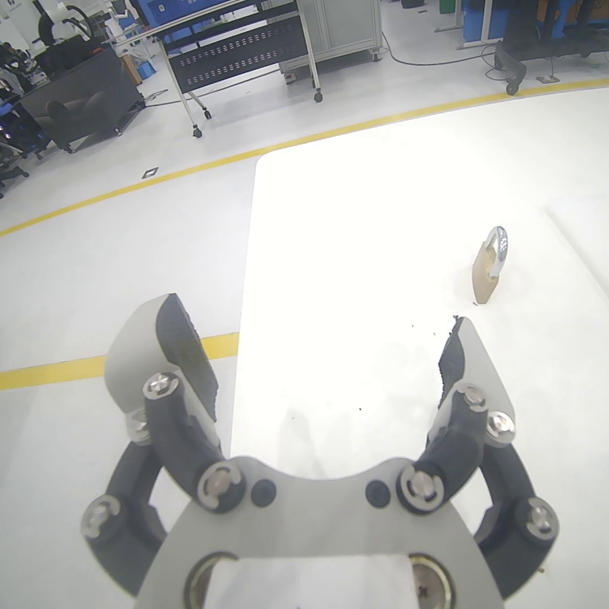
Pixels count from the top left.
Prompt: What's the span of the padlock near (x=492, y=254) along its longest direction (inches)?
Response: 2.6 inches

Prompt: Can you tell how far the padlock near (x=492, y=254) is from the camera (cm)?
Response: 22.2 centimetres

